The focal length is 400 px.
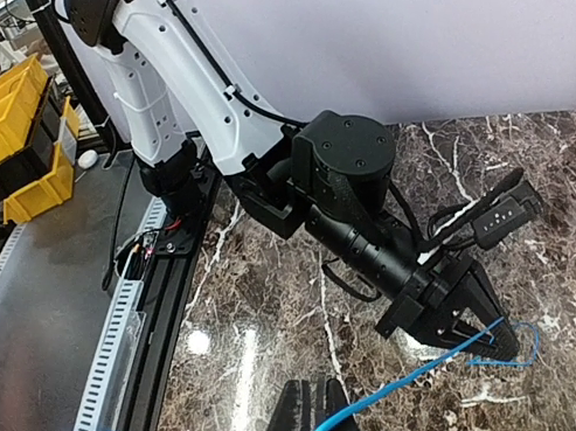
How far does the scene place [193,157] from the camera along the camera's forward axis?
56.0 cm

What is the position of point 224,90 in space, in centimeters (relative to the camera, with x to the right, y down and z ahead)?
(-5.2, -10.1, 31.4)

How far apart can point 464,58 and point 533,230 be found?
0.329m

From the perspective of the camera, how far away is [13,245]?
0.711 metres

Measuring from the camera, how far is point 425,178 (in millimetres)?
574

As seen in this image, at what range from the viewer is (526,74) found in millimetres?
610

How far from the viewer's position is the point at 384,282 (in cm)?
29.6

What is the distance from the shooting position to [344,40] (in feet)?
2.030

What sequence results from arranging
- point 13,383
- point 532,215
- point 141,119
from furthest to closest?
point 13,383 → point 141,119 → point 532,215

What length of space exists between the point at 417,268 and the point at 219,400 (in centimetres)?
28.8

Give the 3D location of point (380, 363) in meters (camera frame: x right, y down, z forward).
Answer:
(0.100, 0.164, 0.413)

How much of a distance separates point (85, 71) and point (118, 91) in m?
0.393

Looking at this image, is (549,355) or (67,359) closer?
(549,355)

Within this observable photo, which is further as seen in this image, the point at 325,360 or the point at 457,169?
the point at 457,169

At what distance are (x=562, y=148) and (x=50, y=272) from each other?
2.958ft

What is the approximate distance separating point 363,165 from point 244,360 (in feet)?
0.999

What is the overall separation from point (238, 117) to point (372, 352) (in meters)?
0.289

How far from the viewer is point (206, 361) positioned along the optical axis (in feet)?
1.526

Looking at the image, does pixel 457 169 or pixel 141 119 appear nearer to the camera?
pixel 141 119

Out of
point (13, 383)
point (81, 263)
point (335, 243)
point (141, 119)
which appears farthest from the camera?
point (81, 263)

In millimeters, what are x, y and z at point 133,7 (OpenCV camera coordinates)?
(-126, -164, 276)

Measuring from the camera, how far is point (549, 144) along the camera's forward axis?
55.3cm

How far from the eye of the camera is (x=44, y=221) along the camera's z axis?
0.736m
